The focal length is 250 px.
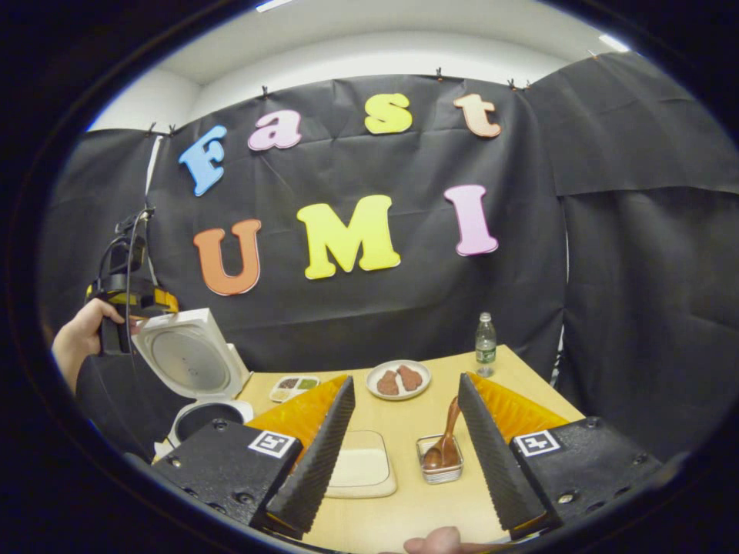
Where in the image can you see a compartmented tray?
[295, 386]

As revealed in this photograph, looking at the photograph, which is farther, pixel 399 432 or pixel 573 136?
pixel 573 136

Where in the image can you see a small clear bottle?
[484, 340]

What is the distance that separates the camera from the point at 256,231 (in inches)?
35.37

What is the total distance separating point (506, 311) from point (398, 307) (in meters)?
0.474

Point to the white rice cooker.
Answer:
(197, 376)

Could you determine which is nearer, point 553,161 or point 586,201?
point 586,201

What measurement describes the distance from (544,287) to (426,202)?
2.257 ft

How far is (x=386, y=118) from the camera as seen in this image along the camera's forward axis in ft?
2.838

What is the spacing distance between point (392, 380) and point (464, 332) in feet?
1.326

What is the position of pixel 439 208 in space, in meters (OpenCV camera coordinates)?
(0.264, -0.307, 0.901)

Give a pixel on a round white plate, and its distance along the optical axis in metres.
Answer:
(398, 380), 0.723 metres

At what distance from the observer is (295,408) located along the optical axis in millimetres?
100

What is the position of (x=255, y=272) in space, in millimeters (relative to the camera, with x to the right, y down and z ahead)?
(-456, -21, 915)

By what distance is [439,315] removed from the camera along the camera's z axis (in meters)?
0.931

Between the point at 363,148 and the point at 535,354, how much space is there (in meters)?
1.331

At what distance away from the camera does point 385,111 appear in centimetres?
85.9

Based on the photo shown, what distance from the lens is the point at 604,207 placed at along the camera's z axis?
61.7 centimetres

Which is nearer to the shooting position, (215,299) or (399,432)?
(399,432)

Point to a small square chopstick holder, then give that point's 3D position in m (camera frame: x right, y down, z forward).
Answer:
[441,462], at (0.114, 0.385, 0.314)

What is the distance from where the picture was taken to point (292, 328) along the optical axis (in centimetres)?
93.7

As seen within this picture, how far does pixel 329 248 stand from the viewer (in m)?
0.928

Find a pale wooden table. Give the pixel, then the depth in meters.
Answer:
(502, 376), 0.608 meters
